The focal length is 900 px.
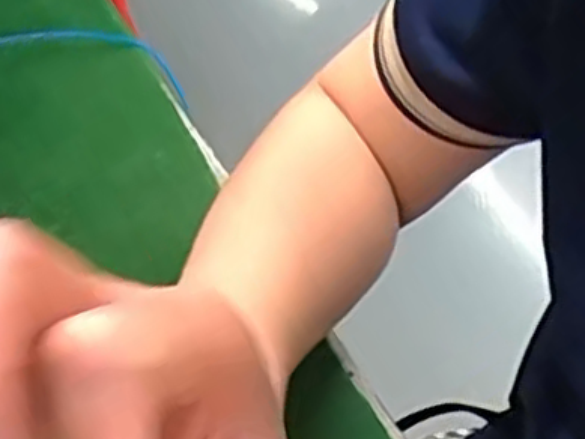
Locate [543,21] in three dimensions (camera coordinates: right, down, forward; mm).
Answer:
(79, -64, 322)

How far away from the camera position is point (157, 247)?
0.444 m

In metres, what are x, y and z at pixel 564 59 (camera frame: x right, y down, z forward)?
(0.086, -0.052, 0.322)

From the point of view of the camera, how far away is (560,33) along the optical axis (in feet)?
1.044

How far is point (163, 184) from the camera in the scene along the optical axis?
1.526 ft

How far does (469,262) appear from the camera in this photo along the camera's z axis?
68.2 centimetres

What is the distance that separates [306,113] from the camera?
43.5 centimetres

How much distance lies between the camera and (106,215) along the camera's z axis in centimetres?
43.9

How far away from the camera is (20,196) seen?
0.455m

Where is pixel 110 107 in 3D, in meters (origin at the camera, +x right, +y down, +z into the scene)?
(-0.106, -0.066, 0.519)

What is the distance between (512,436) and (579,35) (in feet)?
0.661

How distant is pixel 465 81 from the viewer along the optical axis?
36.7 cm

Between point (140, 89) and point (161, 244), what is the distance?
0.425 ft

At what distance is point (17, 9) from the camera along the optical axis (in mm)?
621

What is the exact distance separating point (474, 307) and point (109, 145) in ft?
1.049

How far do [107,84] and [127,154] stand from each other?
77 millimetres
